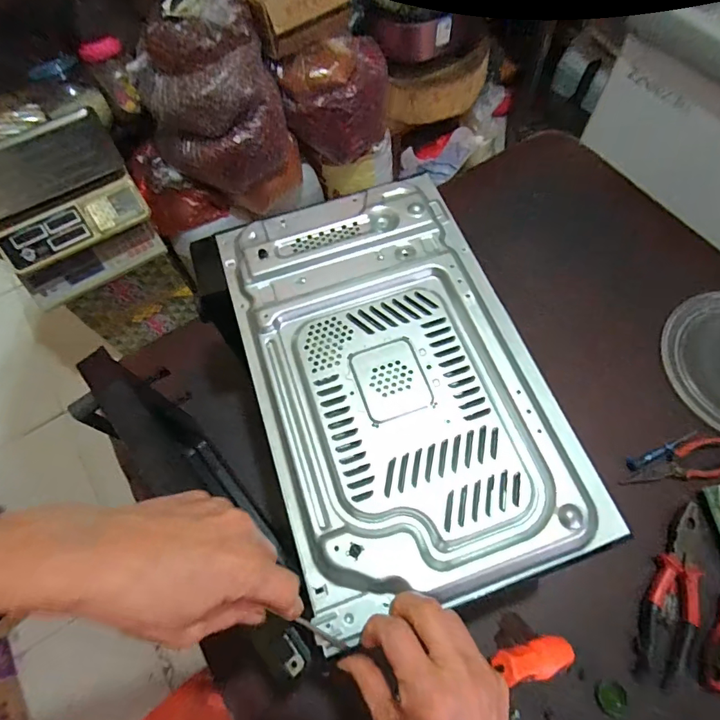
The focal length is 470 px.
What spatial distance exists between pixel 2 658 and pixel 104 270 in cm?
99.9

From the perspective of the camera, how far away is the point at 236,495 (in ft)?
1.955

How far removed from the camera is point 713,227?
1204mm

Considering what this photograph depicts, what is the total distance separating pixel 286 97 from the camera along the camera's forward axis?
1218 mm

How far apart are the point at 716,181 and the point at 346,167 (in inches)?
36.55

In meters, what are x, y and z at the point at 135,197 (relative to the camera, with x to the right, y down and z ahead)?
(-0.541, -0.392, 1.127)

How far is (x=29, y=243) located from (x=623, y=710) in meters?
1.337

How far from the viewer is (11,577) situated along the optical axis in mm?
229

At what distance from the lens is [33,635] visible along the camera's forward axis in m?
1.205

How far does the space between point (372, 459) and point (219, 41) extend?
107.4 centimetres

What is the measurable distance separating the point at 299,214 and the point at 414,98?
3.536 ft

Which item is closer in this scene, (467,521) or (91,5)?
(467,521)

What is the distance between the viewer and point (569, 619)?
54.9 cm

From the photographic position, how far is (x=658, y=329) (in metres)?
0.710

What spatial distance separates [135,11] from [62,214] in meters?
0.607

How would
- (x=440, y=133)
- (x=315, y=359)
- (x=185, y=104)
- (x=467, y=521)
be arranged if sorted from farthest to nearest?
(x=440, y=133), (x=185, y=104), (x=315, y=359), (x=467, y=521)

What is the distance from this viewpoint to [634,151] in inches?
46.51

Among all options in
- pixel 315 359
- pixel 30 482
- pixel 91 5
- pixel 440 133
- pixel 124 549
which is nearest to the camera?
pixel 124 549

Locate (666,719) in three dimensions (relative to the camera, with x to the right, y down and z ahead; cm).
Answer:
(33.2, 39.0, 50.6)

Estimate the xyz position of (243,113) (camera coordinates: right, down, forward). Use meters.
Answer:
(-0.275, -0.584, 1.106)

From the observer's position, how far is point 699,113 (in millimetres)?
1094

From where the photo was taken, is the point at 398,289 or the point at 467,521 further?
the point at 398,289

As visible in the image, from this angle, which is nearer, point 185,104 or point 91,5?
point 185,104
